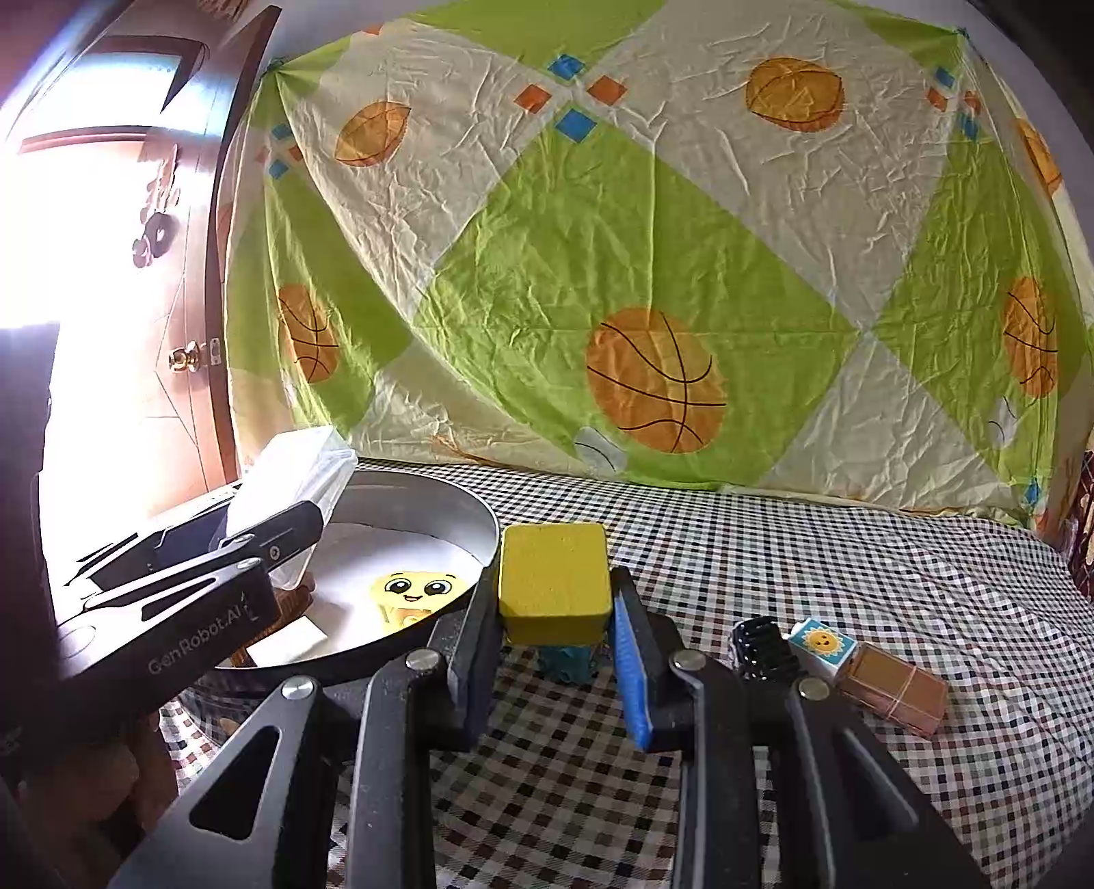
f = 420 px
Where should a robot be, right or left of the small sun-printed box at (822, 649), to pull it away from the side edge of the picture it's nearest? Left
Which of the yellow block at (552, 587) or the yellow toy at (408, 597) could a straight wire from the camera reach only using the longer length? The yellow toy
